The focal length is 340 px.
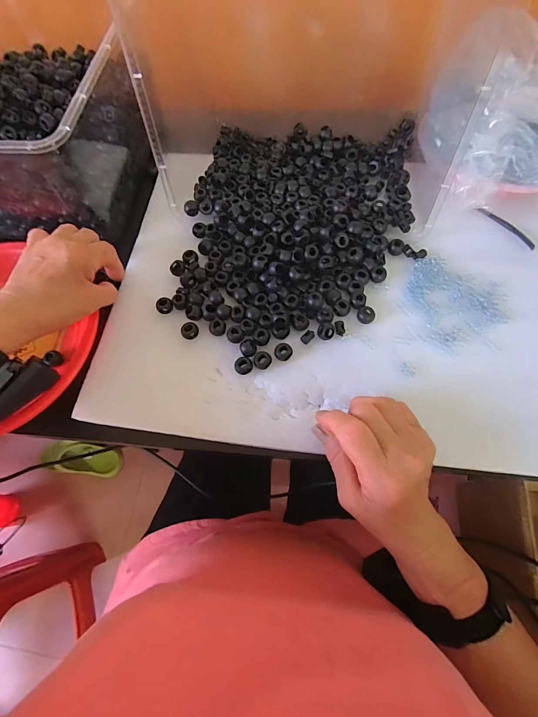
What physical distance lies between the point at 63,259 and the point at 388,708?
39.6cm

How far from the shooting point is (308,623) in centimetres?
23.3

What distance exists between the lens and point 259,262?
0.361m

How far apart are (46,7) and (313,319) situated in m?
0.857

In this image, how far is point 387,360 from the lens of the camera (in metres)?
0.332

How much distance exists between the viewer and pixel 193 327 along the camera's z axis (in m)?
0.352

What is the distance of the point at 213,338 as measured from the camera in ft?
1.161

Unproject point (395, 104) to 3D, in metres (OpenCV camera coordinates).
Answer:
(0.147, -0.295, 0.395)

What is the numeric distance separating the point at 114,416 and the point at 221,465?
27.7cm

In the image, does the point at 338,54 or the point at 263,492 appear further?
the point at 263,492

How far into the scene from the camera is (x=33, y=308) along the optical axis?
293mm

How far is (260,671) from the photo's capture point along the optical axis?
19.6cm

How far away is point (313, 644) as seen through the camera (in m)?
0.219

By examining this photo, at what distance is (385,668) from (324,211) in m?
0.402

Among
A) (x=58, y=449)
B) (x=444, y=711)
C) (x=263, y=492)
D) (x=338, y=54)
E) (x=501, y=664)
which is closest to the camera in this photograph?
(x=444, y=711)

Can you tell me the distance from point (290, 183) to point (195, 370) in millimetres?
254

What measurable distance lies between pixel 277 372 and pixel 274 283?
0.093 m

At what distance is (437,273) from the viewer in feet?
1.198

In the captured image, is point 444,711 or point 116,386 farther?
point 116,386

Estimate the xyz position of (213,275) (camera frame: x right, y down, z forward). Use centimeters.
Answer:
(-6.1, -9.2, 37.5)

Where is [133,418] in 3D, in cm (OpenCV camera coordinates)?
(-13.4, 5.9, 33.7)

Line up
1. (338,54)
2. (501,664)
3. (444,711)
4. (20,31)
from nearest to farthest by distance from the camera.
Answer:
1. (444,711)
2. (501,664)
3. (338,54)
4. (20,31)

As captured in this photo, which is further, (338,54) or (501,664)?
(338,54)
